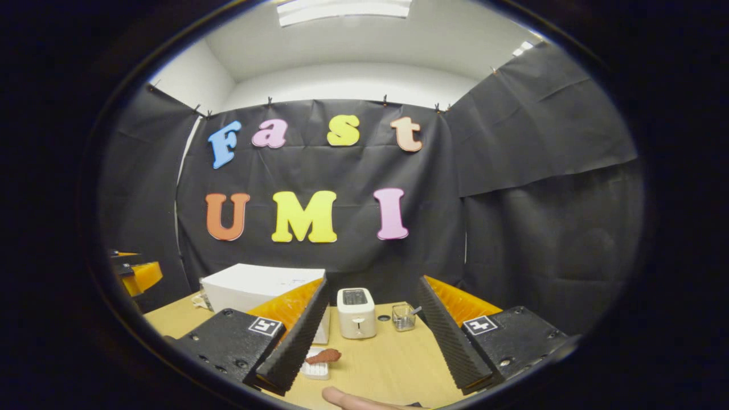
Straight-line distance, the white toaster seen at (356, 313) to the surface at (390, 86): 1732 mm.
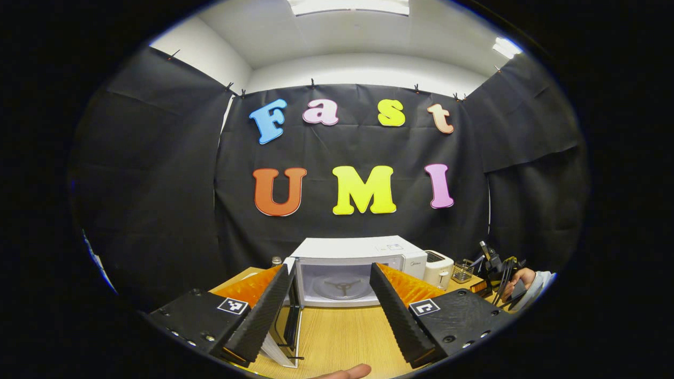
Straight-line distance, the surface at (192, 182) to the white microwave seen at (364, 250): 855 mm.
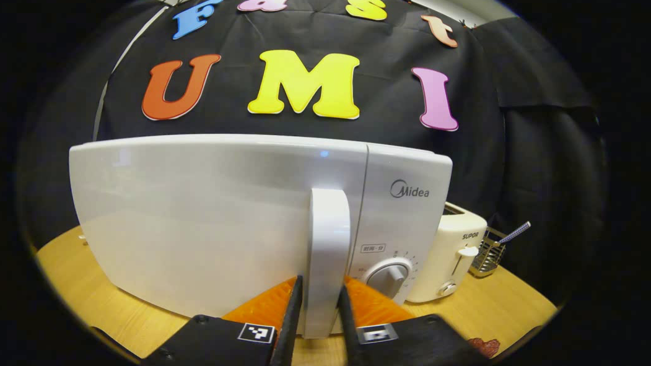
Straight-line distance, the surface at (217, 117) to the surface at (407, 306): 671 mm.
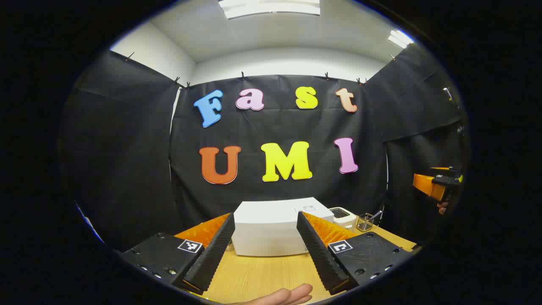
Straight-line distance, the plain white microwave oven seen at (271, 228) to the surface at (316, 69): 1459 mm.
